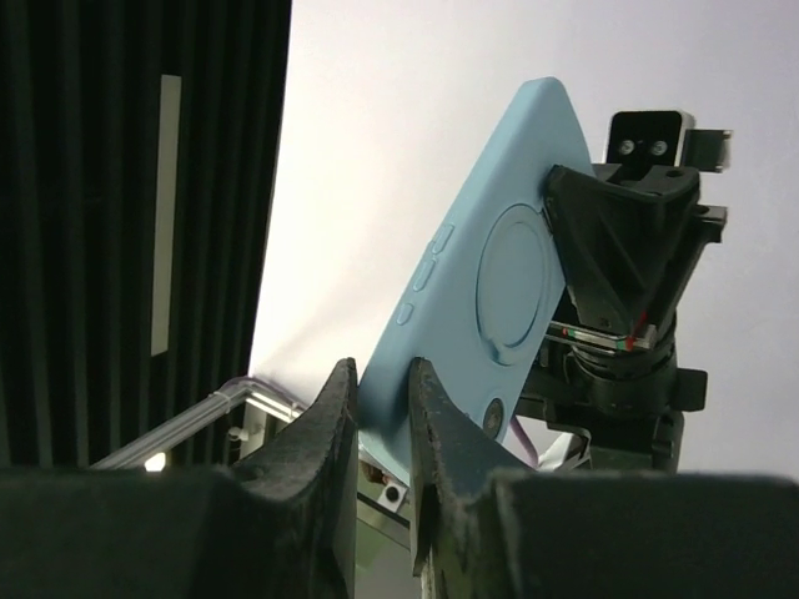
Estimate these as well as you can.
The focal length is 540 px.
Question: How far does the camera sit from the light blue case at (x=483, y=290) in cm? No need to be exact. Number only.
Answer: 18

Question: How far across, left or right, is the light blue case at (x=483, y=290) from the jaws in cm? No need to be exact. Number only. Count right as positive.
Answer: 3

